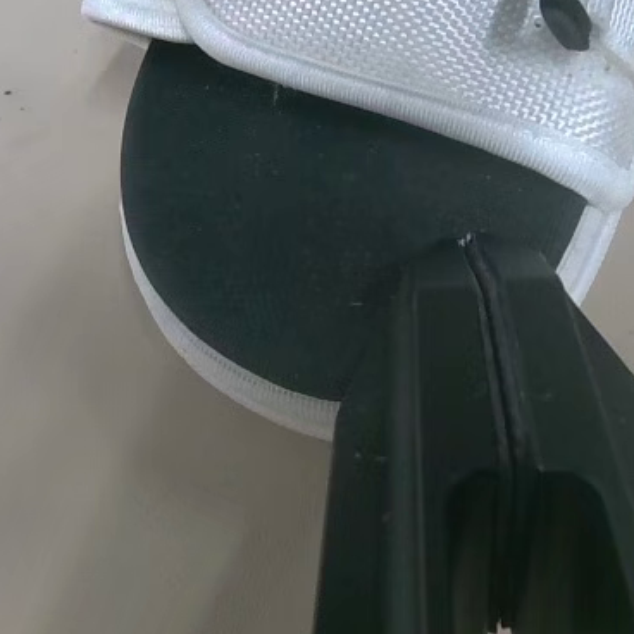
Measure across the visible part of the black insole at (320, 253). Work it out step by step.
Real span ≈ 4.2 cm
Endpoints: (274, 382), (371, 113)
Apparent span = √((371 − 274)² + (382 − 113)²) = 286 px
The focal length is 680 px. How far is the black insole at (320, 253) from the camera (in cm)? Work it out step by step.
Depth = focal length × real span ÷ apparent span = 680 × 4.2 ÷ 286 = 10.0 cm
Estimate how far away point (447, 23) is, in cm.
9.3
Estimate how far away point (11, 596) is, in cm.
10.3
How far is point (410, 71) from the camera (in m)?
0.10
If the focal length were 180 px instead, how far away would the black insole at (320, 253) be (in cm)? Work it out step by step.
Depth = focal length × real span ÷ apparent span = 180 × 4.2 ÷ 286 = 2.6 cm
